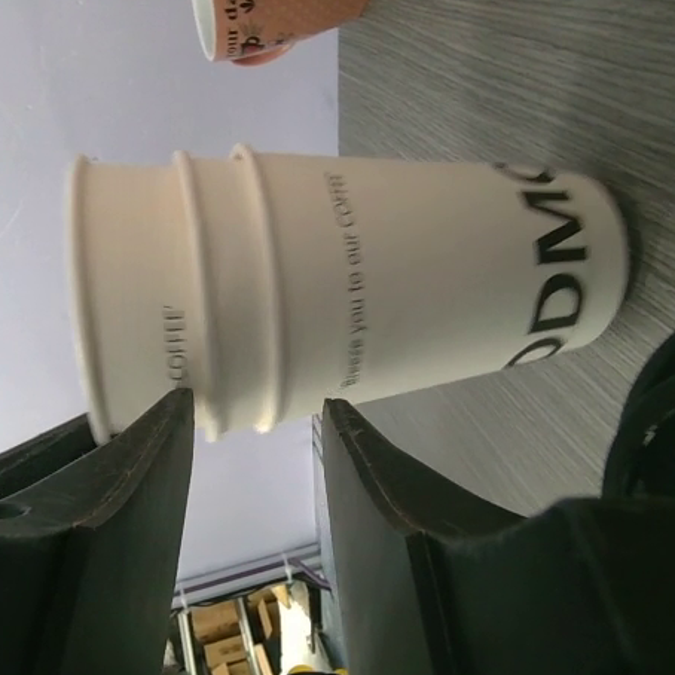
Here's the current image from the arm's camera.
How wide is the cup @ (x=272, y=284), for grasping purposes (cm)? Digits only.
6.9
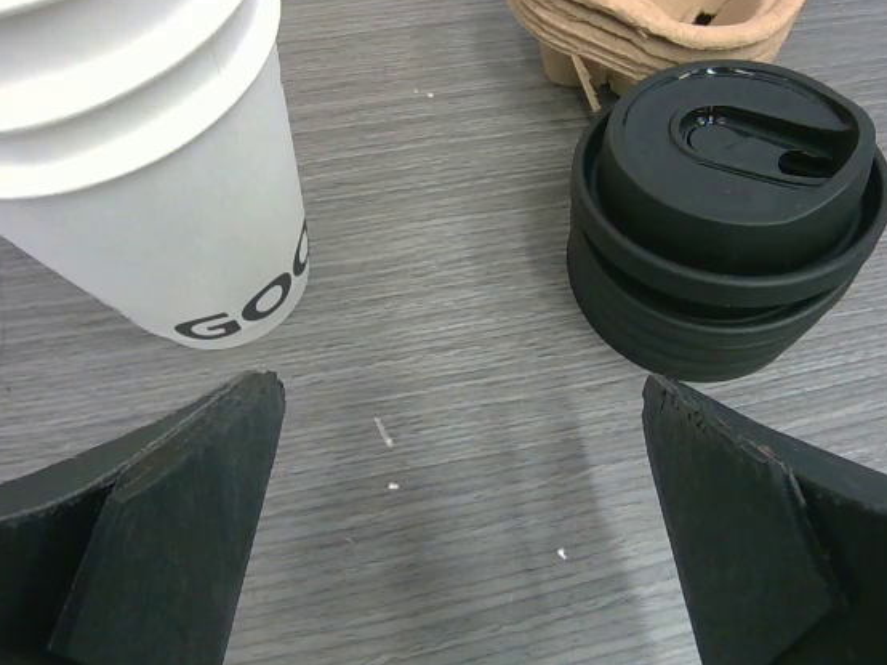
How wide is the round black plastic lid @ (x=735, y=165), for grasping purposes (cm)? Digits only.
6.7
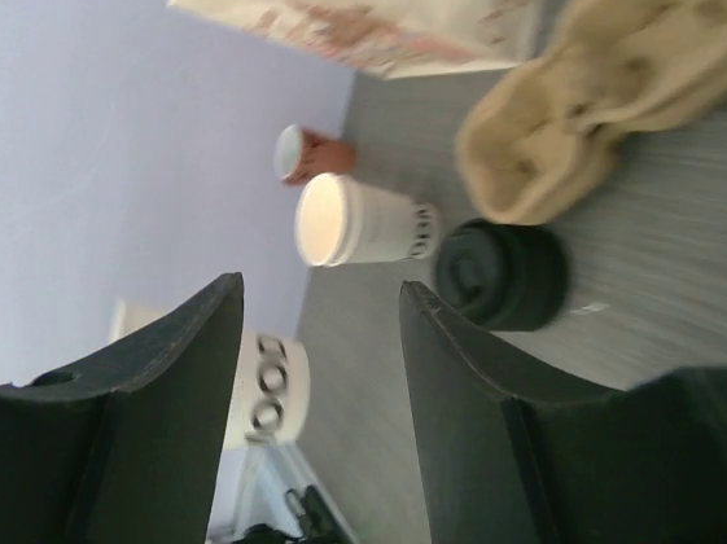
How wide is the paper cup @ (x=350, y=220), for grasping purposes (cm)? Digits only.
7.4
